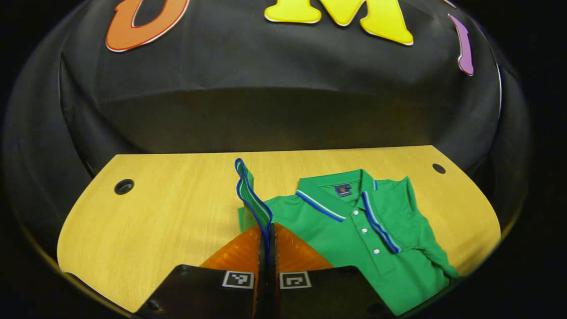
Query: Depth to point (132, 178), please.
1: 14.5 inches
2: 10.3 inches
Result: 2
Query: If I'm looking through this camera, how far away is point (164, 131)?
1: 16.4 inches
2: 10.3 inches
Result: 2
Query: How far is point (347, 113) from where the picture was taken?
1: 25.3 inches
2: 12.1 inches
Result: 2
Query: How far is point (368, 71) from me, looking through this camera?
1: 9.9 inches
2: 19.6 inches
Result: 1
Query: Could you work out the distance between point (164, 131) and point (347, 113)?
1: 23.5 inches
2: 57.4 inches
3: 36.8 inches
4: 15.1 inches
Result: 4
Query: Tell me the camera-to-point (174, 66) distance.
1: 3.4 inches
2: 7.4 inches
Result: 2
